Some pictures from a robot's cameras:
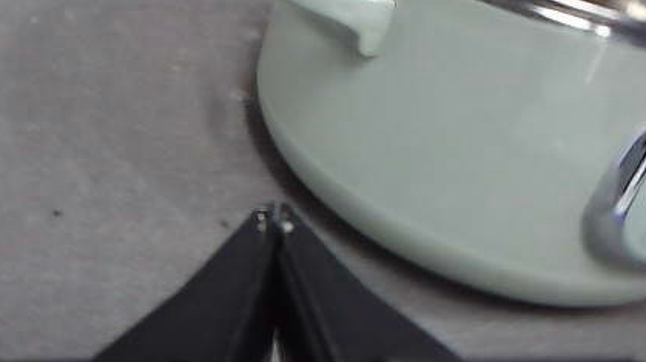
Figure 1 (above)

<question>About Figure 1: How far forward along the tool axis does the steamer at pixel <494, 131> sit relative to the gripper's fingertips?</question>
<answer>10.8 cm</answer>
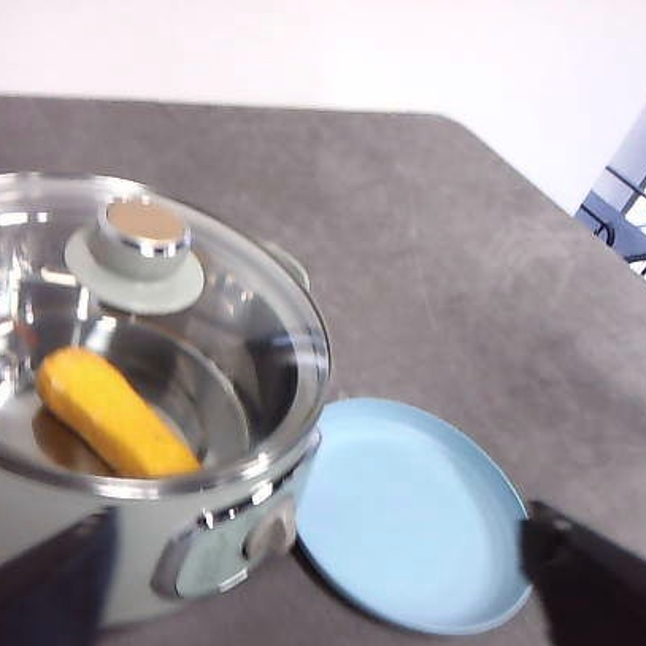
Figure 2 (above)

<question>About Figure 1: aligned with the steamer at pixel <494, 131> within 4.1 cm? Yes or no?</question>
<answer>no</answer>
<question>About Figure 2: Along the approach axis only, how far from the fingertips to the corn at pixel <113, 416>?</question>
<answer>25.7 cm</answer>
